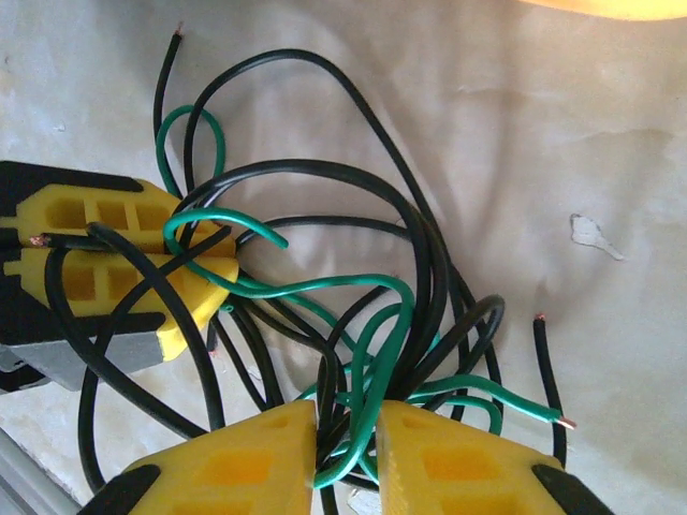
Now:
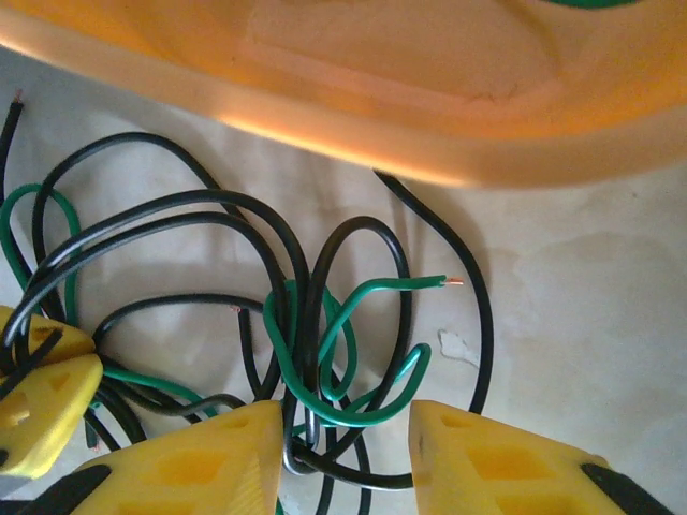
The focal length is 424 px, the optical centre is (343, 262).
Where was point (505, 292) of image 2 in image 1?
[651, 175]
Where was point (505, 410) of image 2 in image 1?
[636, 301]
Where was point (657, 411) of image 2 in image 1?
out of view
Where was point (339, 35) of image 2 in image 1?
out of view
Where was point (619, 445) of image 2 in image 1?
out of view
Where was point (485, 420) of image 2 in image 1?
on the gripper
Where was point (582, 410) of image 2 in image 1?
out of view
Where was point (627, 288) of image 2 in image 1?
out of view
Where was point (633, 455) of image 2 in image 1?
out of view
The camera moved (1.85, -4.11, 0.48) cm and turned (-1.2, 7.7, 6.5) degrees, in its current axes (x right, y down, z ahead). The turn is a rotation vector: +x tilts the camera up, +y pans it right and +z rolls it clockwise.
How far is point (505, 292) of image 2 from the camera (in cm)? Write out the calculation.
Same point in image 1: (651, 175)
Lens distortion: small
Corrected for the turn = (651, 175) rotated by (1.2, -7.7, -6.5) degrees = (562, 144)
Parallax in y = 144 - 292 = -148 px
Pixels from centre = 144 - 262 = -118 px
Depth = (focal length * move down - pixels from centre * move ahead) / parallax = (424 * (-4.11) - (-118) * 0.48) / (-148) = (-1742.64 - (-56.64)) / (-148) = -1686 / (-148) = 11.4 cm
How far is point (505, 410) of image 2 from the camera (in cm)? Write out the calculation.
Same point in image 1: (636, 301)
Lens distortion: small
Corrected for the turn = (636, 301) rotated by (1.2, -7.7, -6.5) degrees = (560, 262)
Parallax in y = 262 - 410 = -148 px
Pixels from centre = 262 - 262 = 0 px
Depth = (focal length * move down - pixels from centre * move ahead) / parallax = (424 * (-4.11) - 0 * 0.48) / (-148) = (-1742.64 - 0) / (-148) = -1742.64 / (-148) = 11.8 cm
